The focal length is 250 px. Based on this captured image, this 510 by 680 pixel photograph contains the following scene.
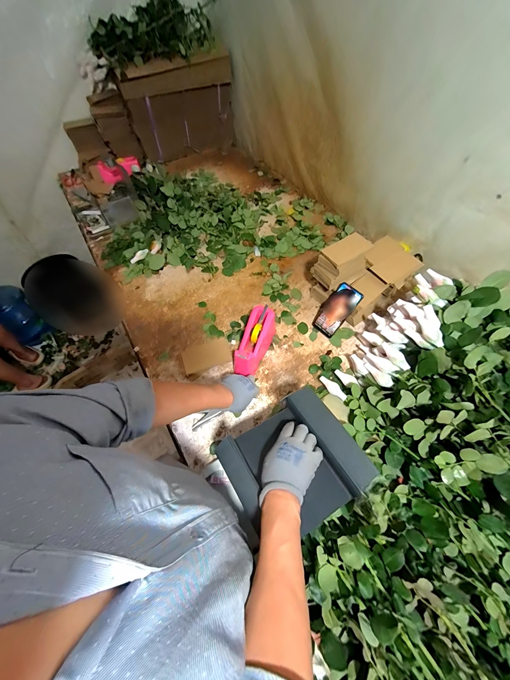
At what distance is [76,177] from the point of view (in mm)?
1201

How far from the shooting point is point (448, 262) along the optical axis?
81.9 cm

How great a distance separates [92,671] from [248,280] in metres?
0.895

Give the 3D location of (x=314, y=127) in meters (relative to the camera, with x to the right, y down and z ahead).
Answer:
(0.237, -0.848, 0.998)

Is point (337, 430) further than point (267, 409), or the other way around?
point (267, 409)

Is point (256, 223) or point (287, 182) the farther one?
point (287, 182)

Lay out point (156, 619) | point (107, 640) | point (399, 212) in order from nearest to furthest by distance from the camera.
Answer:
point (107, 640) → point (156, 619) → point (399, 212)

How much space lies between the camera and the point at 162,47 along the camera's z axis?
1.066 m

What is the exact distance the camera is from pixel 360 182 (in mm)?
971

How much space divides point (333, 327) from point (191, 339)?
1.488 feet

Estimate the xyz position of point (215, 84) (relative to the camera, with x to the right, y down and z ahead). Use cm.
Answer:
(-19.0, -123.8, 121.1)

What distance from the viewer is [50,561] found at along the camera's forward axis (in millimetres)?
162

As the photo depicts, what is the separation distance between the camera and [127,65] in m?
1.012

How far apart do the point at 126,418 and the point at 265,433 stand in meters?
0.290

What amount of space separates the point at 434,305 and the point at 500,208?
0.307m

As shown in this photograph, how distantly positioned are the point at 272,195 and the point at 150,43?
2.451 feet

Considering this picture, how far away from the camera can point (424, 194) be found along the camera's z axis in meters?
0.783

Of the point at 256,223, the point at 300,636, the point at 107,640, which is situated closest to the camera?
the point at 107,640

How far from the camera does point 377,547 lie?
18.00 inches

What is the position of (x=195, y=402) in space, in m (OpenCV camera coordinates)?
(-0.119, 0.124, 0.495)

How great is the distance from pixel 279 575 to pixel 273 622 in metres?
0.043

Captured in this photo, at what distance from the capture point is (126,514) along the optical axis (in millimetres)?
233

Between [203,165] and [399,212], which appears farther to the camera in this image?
[203,165]
